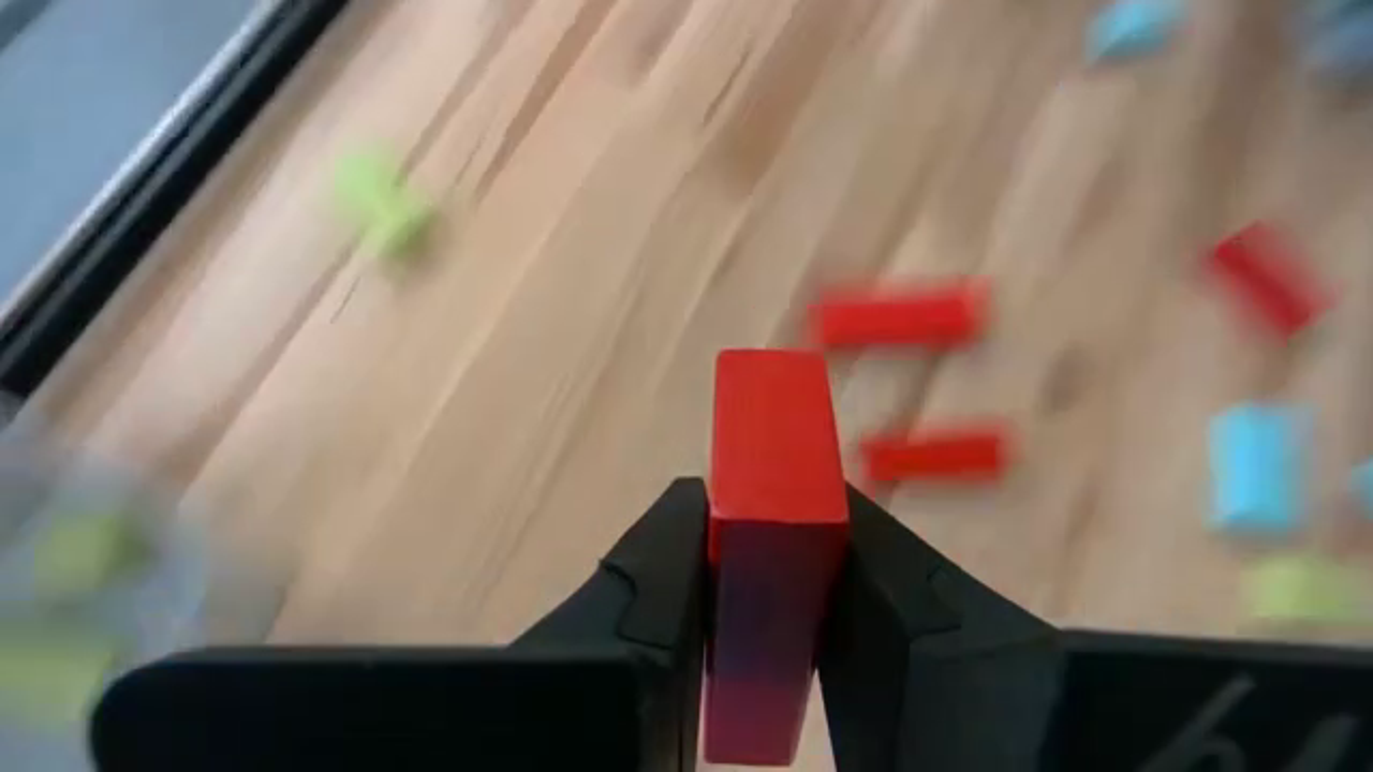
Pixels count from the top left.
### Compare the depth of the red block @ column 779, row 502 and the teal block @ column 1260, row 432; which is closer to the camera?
the red block

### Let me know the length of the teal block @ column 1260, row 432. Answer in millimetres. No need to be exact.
71 millimeters

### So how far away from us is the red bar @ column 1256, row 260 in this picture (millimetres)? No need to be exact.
390 millimeters

